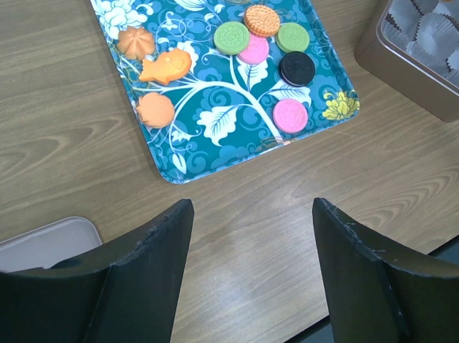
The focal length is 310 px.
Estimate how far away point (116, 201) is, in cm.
32.1
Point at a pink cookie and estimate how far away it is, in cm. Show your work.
Pixel: (290, 112)
Endpoints: (273, 116), (307, 116)
Size in pixels = 307 - 273 = 34 px
Physical size ~ 4.3 cm
Distance = focal length * physical size / size in pixels = 310 * 4.3 / 34 = 39.2 cm
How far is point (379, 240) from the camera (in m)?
0.09
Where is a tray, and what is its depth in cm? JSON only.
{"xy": [223, 127], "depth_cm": 36.1}
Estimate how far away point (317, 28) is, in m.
0.41
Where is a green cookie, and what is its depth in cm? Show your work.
Pixel: (232, 35)
Endpoints: (214, 38), (249, 38)
Size in pixels = 249 - 214 = 35 px
Physical size ~ 4.2 cm
Distance = focal length * physical size / size in pixels = 310 * 4.2 / 35 = 37.2 cm
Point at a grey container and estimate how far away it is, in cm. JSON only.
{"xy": [376, 54], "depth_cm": 40.4}
